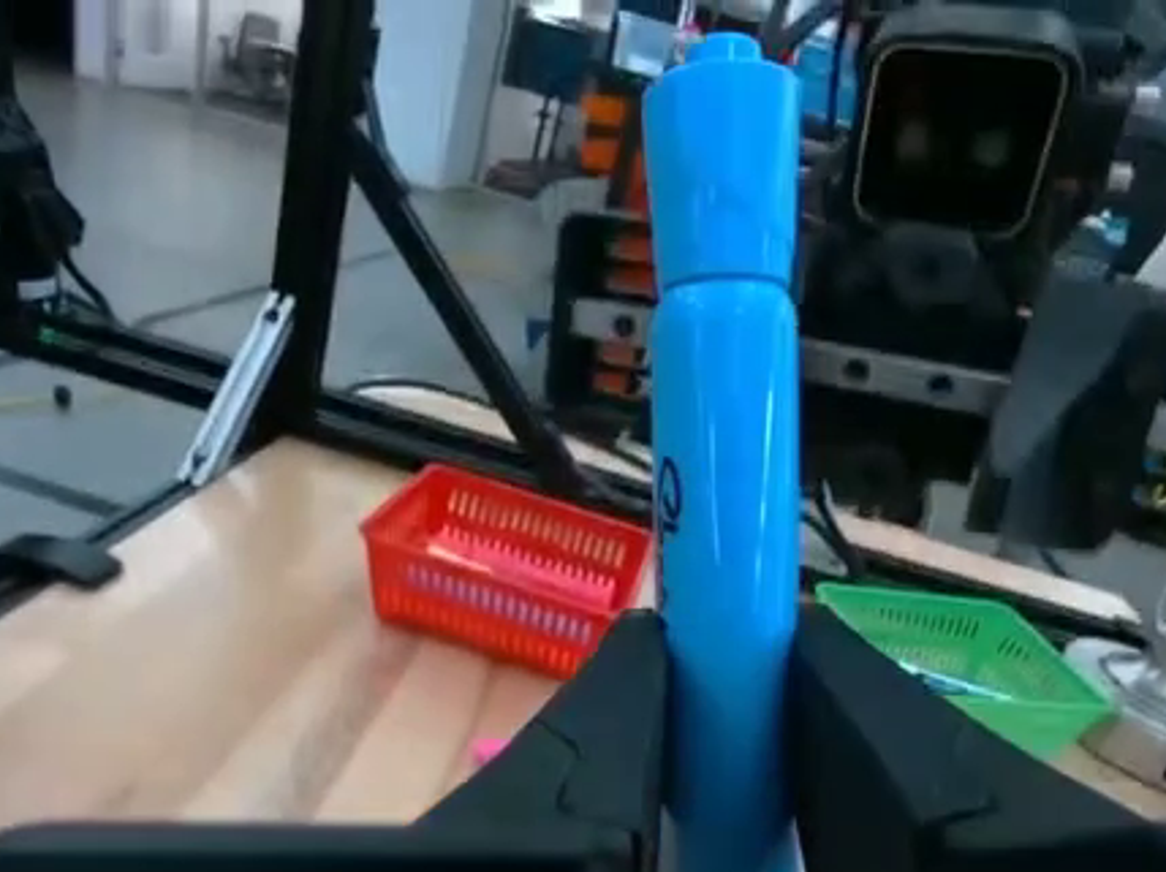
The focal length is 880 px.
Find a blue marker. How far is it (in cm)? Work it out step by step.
Location: (724, 104)
Endpoints: (656, 506), (797, 506)
Apparent span = 797 − 656 = 141 px
Actual span ≈ 1.5 cm
Depth = focal length × actual span / apparent span = 880 × 1.5 / 141 = 9.4 cm
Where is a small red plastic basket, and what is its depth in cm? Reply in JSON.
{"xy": [496, 596], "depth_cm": 46.7}
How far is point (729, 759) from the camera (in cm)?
9.2
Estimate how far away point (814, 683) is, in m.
0.08
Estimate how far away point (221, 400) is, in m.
0.59
